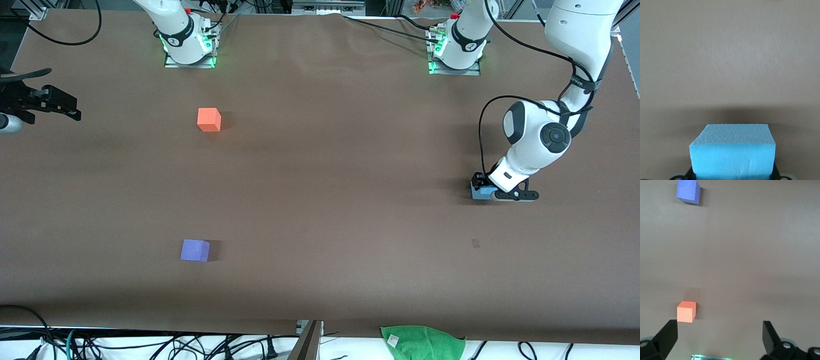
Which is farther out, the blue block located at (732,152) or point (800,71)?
point (800,71)
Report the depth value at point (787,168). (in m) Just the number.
0.164
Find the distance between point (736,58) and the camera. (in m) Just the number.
0.165
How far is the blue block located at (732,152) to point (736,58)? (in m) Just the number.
0.085
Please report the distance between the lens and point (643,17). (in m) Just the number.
0.173
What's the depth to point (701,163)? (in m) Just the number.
0.122
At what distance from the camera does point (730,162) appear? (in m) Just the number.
0.120
